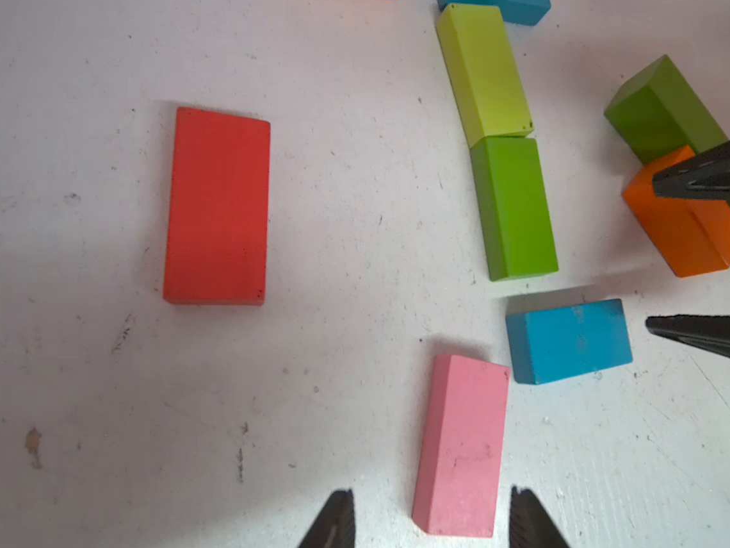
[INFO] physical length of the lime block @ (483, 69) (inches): 2.4
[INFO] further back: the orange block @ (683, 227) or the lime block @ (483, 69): orange block
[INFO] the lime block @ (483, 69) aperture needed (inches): 1.3
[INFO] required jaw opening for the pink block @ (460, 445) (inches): 1.2
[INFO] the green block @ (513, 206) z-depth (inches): 7.5
